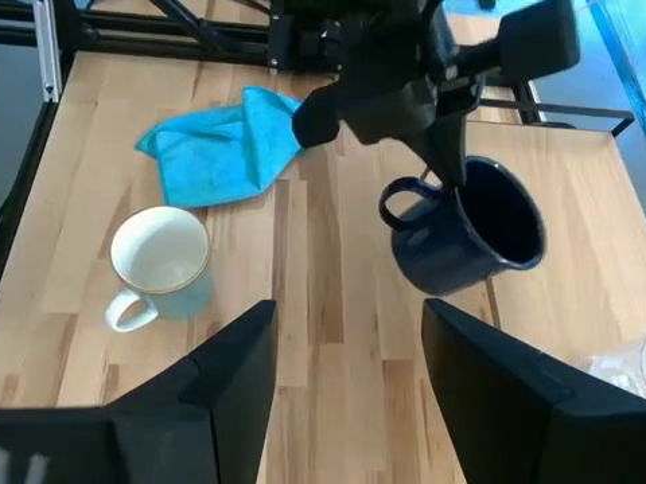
Laterally, the handle @ (x=127, y=297) lies away from the gripper tips by 0.190 m left.
Looking down the gripper's axis, the fingertips are behind the handle @ (x=127, y=297) by 0.274 m.
The lateral shift required before the jaws line up with the dark mug @ (x=469, y=234) is 0.105 m right.
Looking down the gripper's axis, the fingertips are behind the dark mug @ (x=469, y=234) by 0.212 m.
